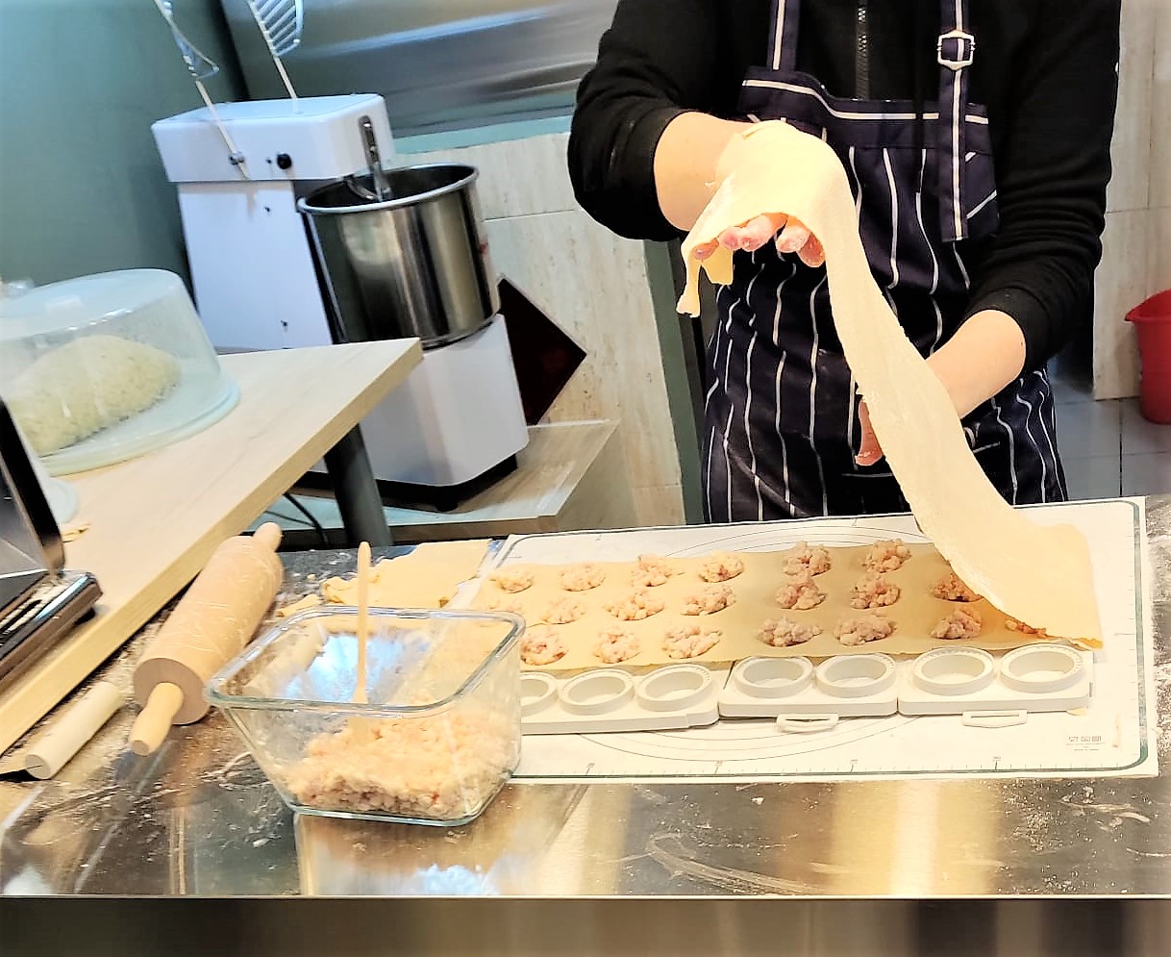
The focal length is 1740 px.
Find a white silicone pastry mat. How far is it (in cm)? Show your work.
Pixel: (891, 735)
Edges: (526, 740), (1149, 669)
Apparent size = sqrt((1149 - 526)^2 + (740 - 669)^2) = 627 px
Physical size ≈ 51.5 cm
Depth = focal length * physical size / apparent size = 1740 * 51.5 / 627 = 142.9 cm
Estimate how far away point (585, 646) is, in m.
1.58
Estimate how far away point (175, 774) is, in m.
1.53
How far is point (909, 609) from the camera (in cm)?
154.4
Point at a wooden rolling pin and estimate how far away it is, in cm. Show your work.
Pixel: (205, 633)
Edges: (133, 747), (275, 525)
Apparent size = sqrt((275 - 133)^2 + (747 - 525)^2) = 264 px
Physical size ≈ 24.7 cm
Depth = focal length * physical size / apparent size = 1740 * 24.7 / 264 = 162.8 cm
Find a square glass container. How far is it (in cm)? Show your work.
Pixel: (401, 721)
Edges: (209, 700), (517, 717)
Apparent size = sqrt((517 - 209)^2 + (717 - 700)^2) = 308 px
Physical size ≈ 25.3 cm
Depth = focal length * physical size / apparent size = 1740 * 25.3 / 308 = 142.9 cm
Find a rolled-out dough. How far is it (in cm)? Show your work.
Pixel: (748, 609)
Edges: (477, 605), (1043, 638)
Apparent size = sqrt((1043 - 477)^2 + (638 - 605)^2) = 567 px
Physical size ≈ 51.8 cm
Depth = focal length * physical size / apparent size = 1740 * 51.8 / 567 = 159.0 cm
